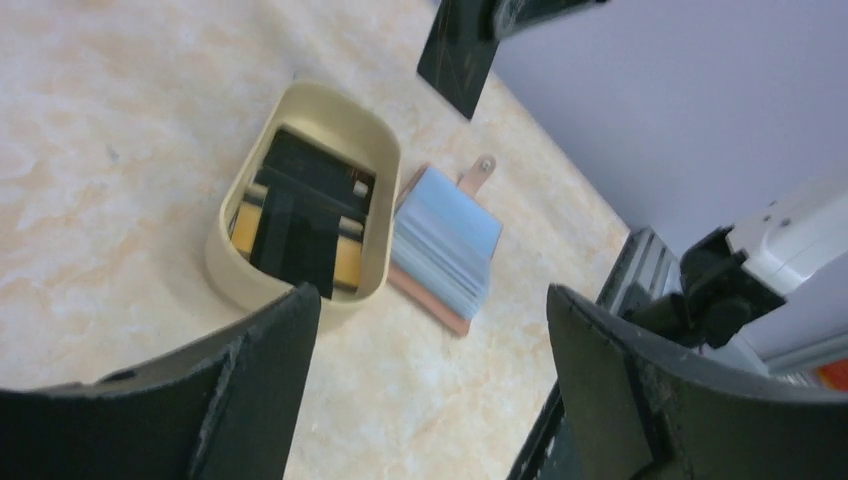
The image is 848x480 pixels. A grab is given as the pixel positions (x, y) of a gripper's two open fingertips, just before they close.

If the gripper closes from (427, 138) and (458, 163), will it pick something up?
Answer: No

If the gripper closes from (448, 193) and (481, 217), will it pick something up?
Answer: No

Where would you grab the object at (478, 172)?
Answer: [[458, 165], [488, 189]]

